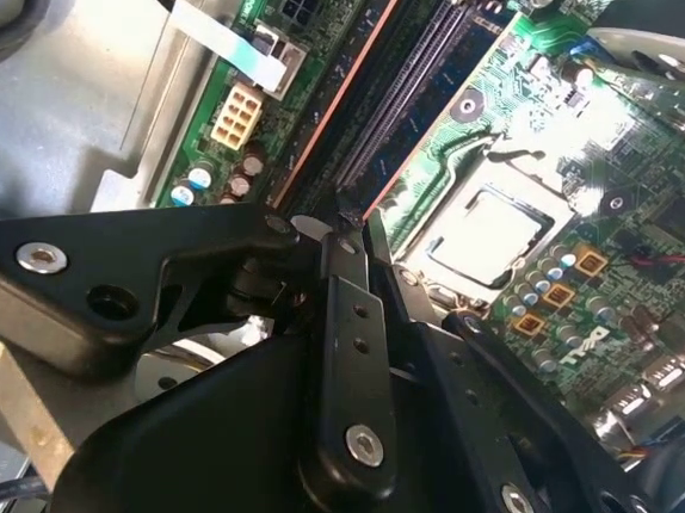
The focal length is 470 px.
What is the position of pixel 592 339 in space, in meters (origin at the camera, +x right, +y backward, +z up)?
(0.118, -0.226, -0.039)

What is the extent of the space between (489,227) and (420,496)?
0.438 feet

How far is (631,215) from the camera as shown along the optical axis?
19.0 centimetres

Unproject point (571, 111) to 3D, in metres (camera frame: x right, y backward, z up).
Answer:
(0.080, -0.166, 0.051)

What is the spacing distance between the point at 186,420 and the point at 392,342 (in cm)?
5.4

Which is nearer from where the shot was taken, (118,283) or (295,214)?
(118,283)

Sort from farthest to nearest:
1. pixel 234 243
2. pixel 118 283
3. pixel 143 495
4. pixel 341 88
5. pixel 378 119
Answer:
pixel 378 119 → pixel 341 88 → pixel 234 243 → pixel 118 283 → pixel 143 495

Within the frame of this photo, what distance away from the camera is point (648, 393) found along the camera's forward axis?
23.9 centimetres

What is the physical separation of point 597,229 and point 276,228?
0.14 m

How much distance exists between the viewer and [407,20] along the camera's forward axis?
14.2cm

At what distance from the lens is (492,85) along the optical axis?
160 mm

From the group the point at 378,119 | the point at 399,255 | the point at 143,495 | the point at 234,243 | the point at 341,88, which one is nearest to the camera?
the point at 143,495

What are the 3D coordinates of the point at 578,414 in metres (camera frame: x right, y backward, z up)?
(0.123, -0.250, -0.083)

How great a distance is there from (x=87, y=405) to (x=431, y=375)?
56 millimetres

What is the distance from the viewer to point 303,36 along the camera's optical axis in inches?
5.68

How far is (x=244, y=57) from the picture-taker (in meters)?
0.13

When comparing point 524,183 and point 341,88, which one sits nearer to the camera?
point 341,88

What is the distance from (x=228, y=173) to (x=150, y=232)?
82 mm

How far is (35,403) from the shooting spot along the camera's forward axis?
62mm

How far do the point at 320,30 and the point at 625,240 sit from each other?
14.9cm

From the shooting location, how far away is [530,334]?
0.21 m

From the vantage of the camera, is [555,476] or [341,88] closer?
[555,476]

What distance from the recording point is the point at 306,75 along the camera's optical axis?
152 millimetres
